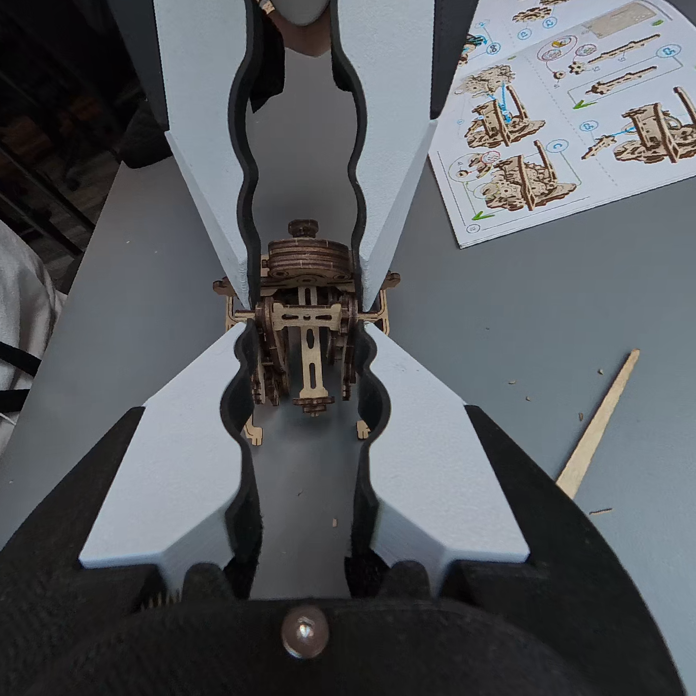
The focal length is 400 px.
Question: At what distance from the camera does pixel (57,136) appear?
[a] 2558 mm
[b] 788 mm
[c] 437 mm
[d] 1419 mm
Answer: [a]

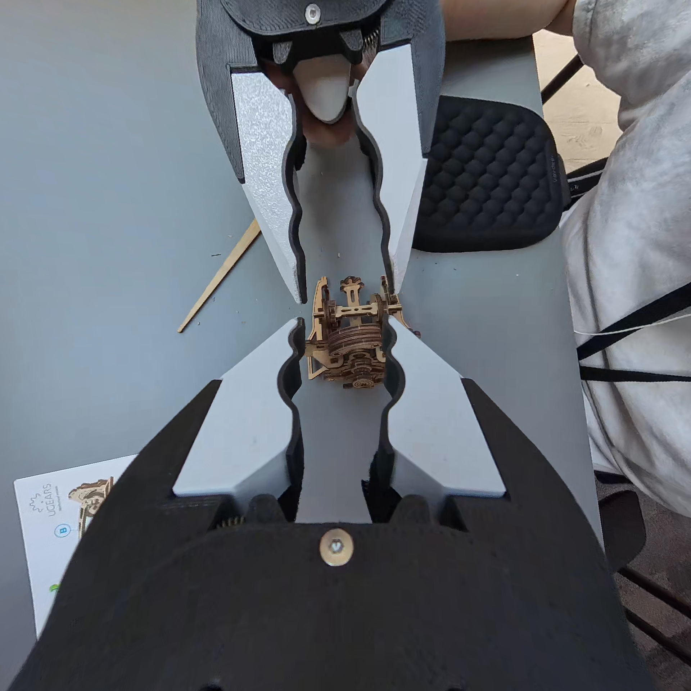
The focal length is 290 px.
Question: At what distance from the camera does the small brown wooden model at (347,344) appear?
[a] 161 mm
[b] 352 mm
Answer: [a]

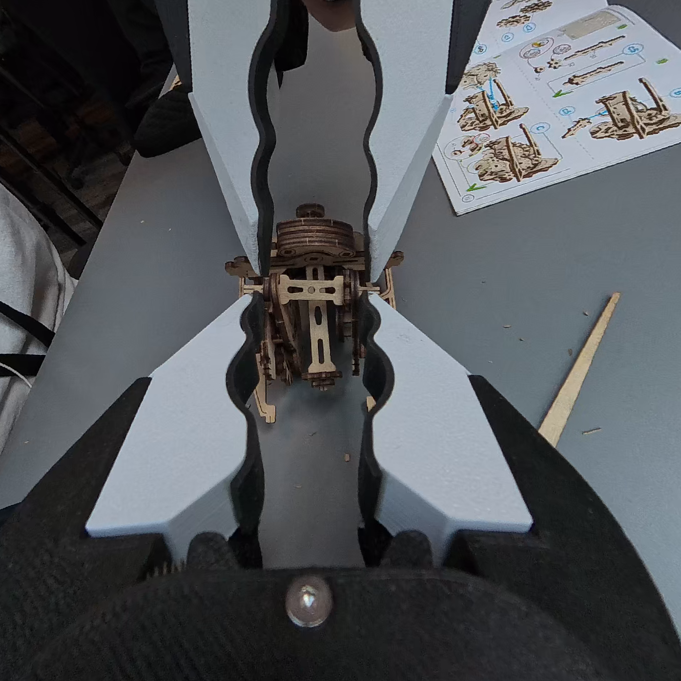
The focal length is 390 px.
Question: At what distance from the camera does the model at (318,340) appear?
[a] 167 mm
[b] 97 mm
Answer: [a]

